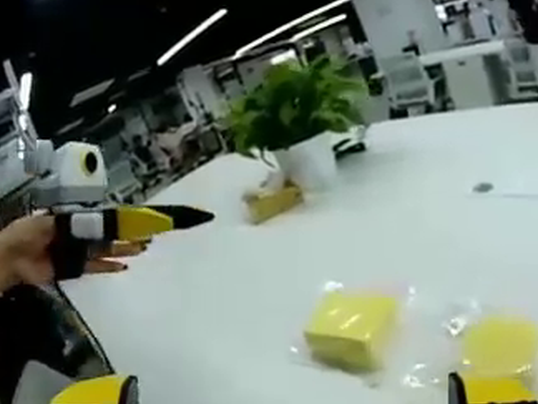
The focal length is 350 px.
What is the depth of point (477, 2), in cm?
427.5
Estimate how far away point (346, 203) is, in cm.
73.5
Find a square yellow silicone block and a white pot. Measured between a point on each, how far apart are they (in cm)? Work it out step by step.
Square yellow silicone block: pixel (349, 326), depth ~ 35.0 cm
White pot: pixel (309, 163), depth ~ 83.2 cm
Gap in the image plane ~ 25.4 cm
Depth gap = 83.2 - 35.0 = 48.2 cm
Total distance = sqrt(gap in the image plane**2 + depth gap**2) = sqrt(25.4**2 + 48.2**2) = 54.5 cm
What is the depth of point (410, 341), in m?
0.35
